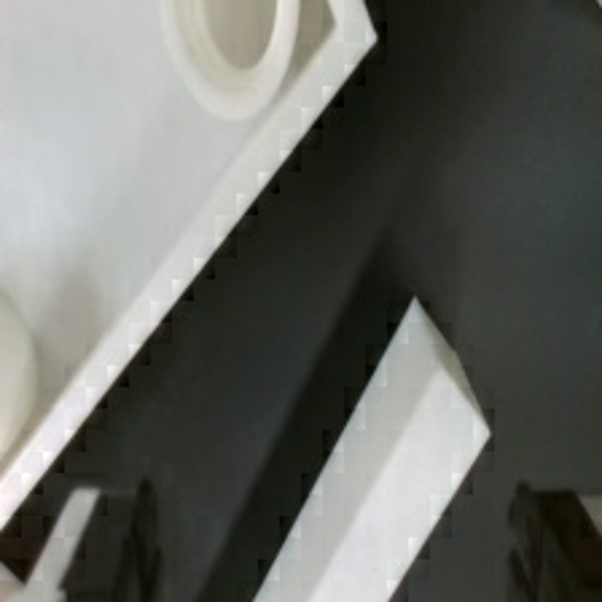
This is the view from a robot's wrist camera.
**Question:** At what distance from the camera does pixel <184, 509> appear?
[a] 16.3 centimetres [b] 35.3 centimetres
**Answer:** a

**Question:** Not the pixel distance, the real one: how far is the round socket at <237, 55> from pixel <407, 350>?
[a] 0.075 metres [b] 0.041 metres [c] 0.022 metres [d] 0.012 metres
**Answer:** a

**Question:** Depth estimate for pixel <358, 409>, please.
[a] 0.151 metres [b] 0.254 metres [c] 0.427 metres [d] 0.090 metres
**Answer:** a

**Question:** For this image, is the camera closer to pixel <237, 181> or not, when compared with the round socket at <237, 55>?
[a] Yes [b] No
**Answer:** a

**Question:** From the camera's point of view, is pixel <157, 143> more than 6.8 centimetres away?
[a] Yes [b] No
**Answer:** a

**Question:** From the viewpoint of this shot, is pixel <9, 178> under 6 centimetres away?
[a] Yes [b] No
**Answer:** b

